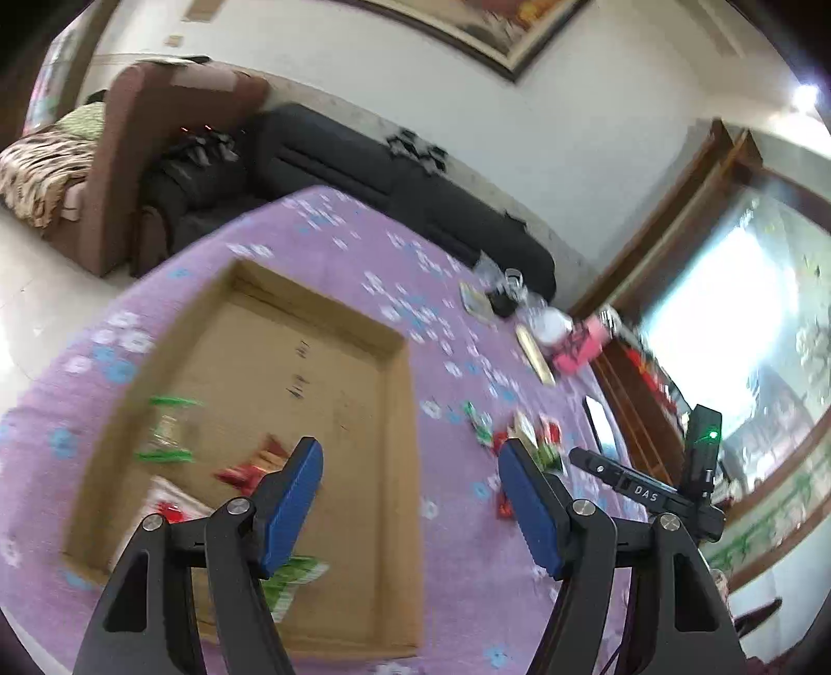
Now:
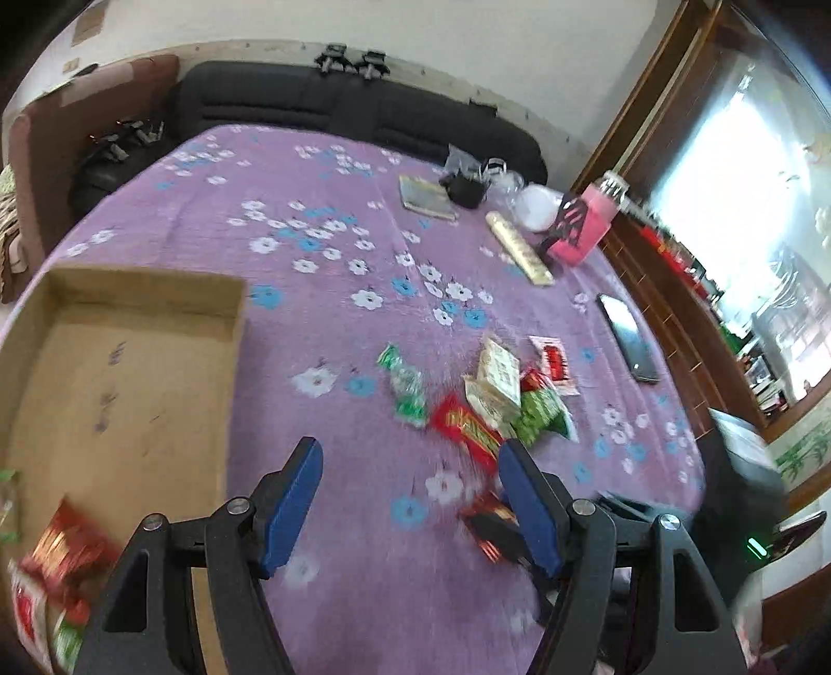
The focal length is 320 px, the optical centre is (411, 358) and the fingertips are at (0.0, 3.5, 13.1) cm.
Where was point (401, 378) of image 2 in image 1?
[479, 418]
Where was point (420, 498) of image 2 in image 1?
[486, 485]
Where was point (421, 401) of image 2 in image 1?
[489, 432]
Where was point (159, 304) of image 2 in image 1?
[330, 326]
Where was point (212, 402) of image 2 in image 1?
[378, 407]
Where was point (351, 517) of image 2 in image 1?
[455, 486]
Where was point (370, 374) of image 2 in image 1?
[458, 413]
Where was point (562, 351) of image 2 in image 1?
[559, 427]
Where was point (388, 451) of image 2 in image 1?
[471, 457]
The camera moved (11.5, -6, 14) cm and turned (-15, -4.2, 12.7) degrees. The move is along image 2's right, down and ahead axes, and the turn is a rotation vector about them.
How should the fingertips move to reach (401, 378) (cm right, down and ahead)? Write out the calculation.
Same point in image 1: (479, 418)
Lens distortion: small
Without the rotation = (479, 418) rotated by (15, 4.2, -12.7) degrees = (506, 315)
Disparity in x = 506 - 401 = 105 px
Pixels from centre = 506 - 411 = 95 px
Depth = (focal length * move right - pixels from centre * move ahead) / disparity = (320 * 11.5 - 95 * 14) / 105 = (3680 - 1330) / 105 = 2350 / 105 = 22.4 cm
Right of the camera = (x - centre x) * depth / focal length = (401 - 411) * 22.4 / 320 = -0.7 cm
Down from the camera = (y - centre y) * depth / focal length = (378 - 358) * 22.4 / 320 = 1.4 cm
From the fingertips = (right, down, depth) - fingertips = (-0.7, 1.4, 22.4) - (0.0, 3.5, 13.1) = (-0.7, -2.1, 9.3) cm
Between the fingers? no
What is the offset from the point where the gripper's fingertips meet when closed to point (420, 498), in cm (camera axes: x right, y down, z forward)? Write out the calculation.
Same point in image 1: (486, 485)
Lens distortion: small
Without the rotation = (486, 485) rotated by (15, 4.2, -12.7) degrees = (522, 377)
Disparity in y = 377 - 498 = -121 px
Pixels from centre = 377 - 358 = 19 px
Depth = (focal length * move down - pixels from centre * move ahead) / disparity = (320 * (-6) - 19 * 14) / (-121) = (-1920 - 266) / (-121) = -2186 / (-121) = 18.1 cm
Right of the camera: about 0.6 cm
Down from the camera: about 8.5 cm
From the fingertips = (right, down, depth) - fingertips = (0.6, 8.5, 18.1) - (0.0, 3.5, 13.1) = (0.6, 5.0, 5.0) cm
Between the fingers? no
